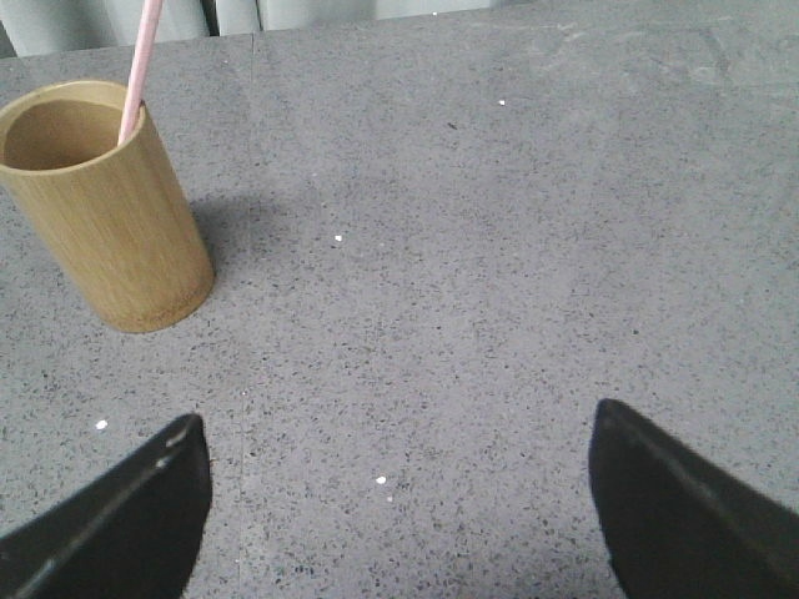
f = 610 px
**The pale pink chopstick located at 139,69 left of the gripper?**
Yep

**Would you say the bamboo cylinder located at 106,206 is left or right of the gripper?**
It's left for the bamboo cylinder located at 106,206.

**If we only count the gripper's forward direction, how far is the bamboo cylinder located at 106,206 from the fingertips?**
Estimated 20.1 centimeters.

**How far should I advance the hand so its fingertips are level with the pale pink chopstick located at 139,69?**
22.5 centimeters.

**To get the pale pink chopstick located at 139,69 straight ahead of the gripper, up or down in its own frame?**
You'd move up.

